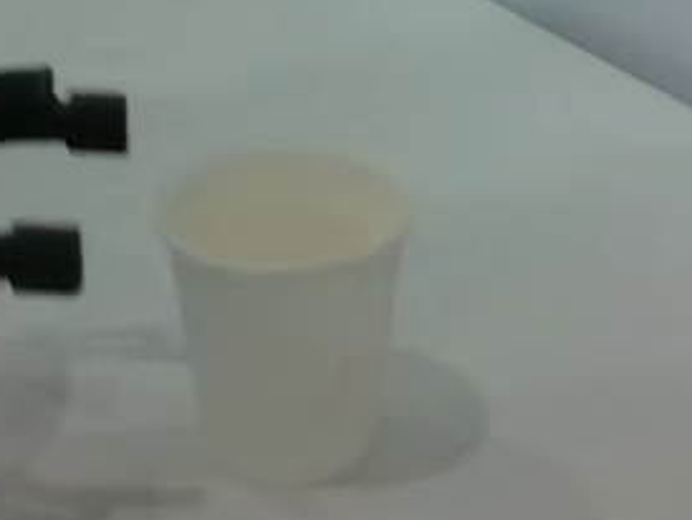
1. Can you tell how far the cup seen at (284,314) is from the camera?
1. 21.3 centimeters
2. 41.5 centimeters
2.
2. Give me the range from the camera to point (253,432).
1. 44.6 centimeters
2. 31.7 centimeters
1.
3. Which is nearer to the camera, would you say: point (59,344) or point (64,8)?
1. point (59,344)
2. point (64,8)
1.
